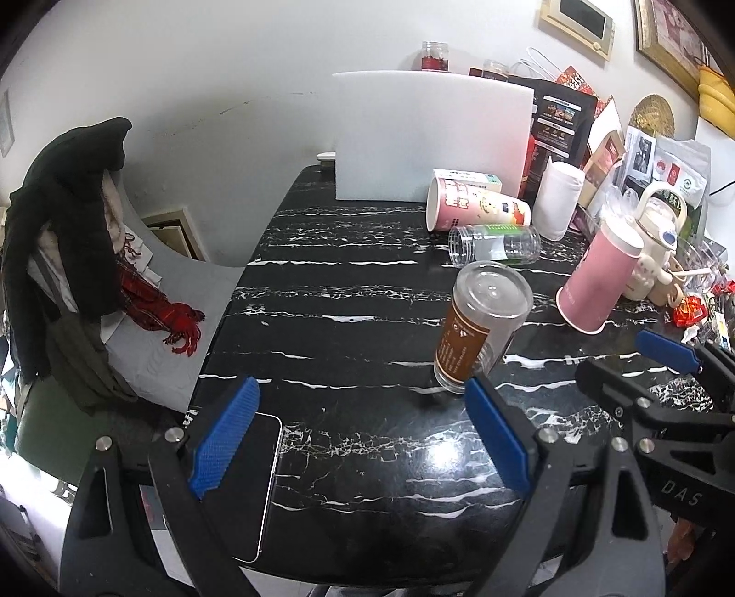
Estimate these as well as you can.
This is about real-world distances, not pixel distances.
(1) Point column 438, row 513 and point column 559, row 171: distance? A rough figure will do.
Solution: About 49 centimeters
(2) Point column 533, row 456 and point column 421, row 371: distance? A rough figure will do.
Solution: About 21 centimeters
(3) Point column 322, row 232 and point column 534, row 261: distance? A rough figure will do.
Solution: About 33 centimeters
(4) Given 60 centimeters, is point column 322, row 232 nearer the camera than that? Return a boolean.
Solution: True
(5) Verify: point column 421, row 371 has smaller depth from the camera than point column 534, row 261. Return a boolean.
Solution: True
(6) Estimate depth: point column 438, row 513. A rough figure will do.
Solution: About 18 centimeters
